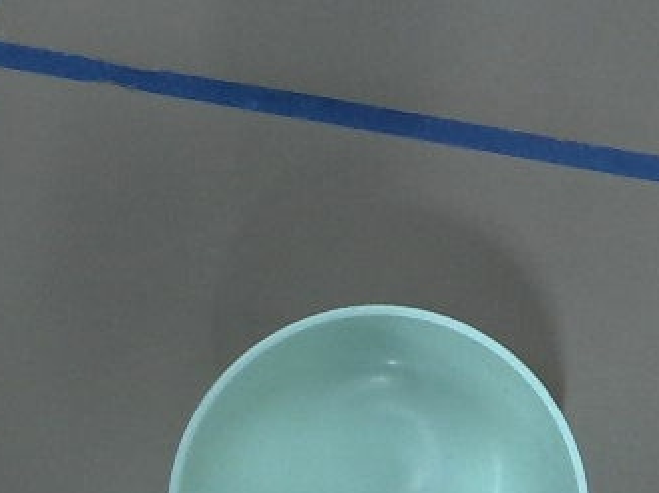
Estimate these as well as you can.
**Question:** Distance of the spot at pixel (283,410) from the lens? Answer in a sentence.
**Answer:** The spot at pixel (283,410) lies at roughly 341mm from the camera.

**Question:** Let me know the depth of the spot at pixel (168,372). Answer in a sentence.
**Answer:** In camera coordinates, the spot at pixel (168,372) has a depth of 366mm.

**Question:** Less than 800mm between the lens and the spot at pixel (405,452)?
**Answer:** yes

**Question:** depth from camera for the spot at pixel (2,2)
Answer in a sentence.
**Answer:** Seen from the camera, the spot at pixel (2,2) lies at a depth of 361mm.

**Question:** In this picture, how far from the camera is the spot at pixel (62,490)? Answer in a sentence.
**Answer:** The scene depth at the spot at pixel (62,490) is 374mm.

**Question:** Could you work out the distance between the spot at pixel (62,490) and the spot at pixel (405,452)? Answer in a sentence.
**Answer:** distance from the spot at pixel (62,490) to the spot at pixel (405,452) is roughly 132mm

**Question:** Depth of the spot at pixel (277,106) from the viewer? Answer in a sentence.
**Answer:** Along the camera's viewing axis, the spot at pixel (277,106) is 352mm out.

